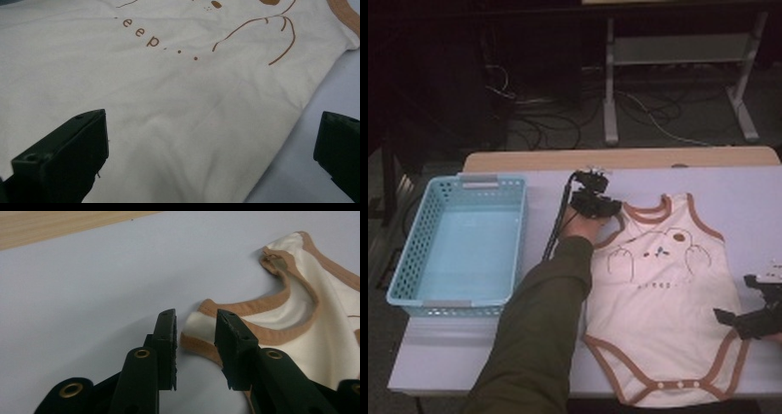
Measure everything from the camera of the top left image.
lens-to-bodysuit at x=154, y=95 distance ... 14.7 centimeters
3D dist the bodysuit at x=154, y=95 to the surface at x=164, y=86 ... 1.0 centimeters
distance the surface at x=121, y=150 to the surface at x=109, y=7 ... 15.3 centimeters
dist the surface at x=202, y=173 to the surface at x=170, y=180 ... 1.8 centimeters
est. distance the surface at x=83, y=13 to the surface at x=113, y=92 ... 11.2 centimeters
